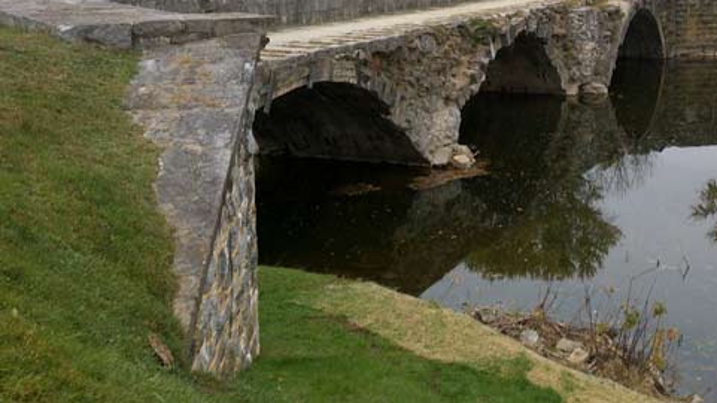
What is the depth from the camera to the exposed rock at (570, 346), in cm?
1126.6
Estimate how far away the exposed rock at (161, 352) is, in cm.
531.6
